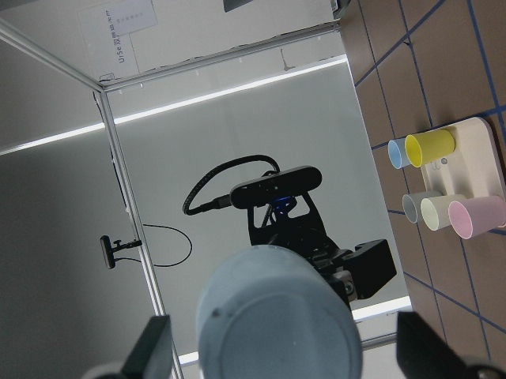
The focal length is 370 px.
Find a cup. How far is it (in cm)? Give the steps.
Pixel: (473, 216)
Edges: (475, 198), (480, 233)
Apparent size = sqrt((480 - 475)^2 + (233 - 198)^2) = 35 px
Real size: about 6.6 cm
Distance from the camera = focal length * real size / apparent size = 370 * 6.6 / 35 = 69.8 cm
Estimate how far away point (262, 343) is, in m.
0.173
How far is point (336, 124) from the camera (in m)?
2.403
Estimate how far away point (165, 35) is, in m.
2.549
